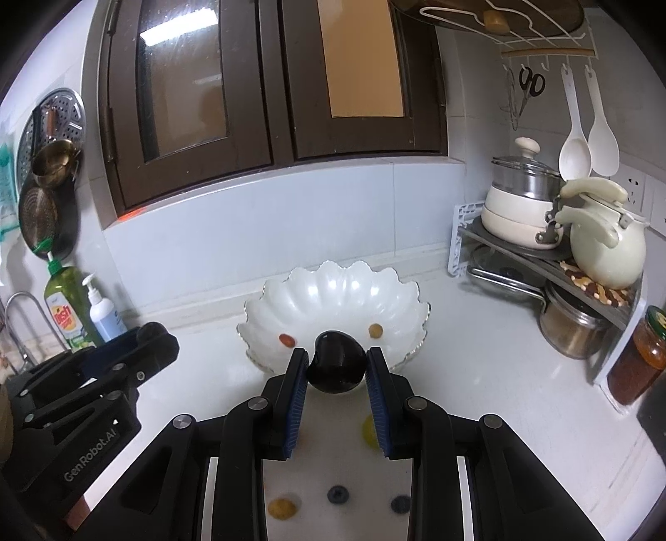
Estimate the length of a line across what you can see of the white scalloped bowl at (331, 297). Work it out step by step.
Physical size: about 27.8 cm
Opposite edges: (246, 318), (429, 314)
Size in the image = sqrt((429 - 246)^2 + (318 - 314)^2) = 183 px
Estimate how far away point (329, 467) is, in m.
0.236
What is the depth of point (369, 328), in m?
0.399
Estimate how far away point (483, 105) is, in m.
0.402
